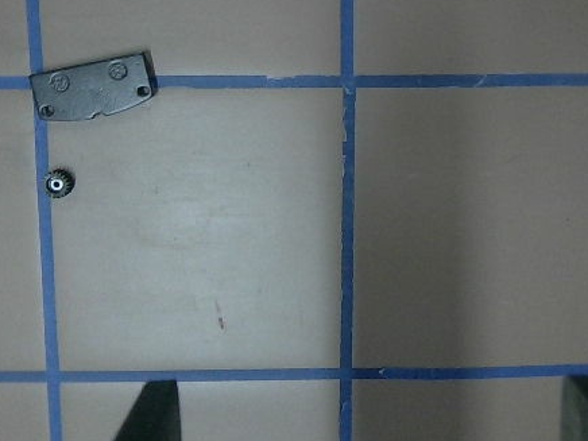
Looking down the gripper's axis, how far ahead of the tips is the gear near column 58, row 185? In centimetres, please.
Close to 33.0 centimetres.
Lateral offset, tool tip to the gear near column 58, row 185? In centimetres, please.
21.8 centimetres to the left, roughly.
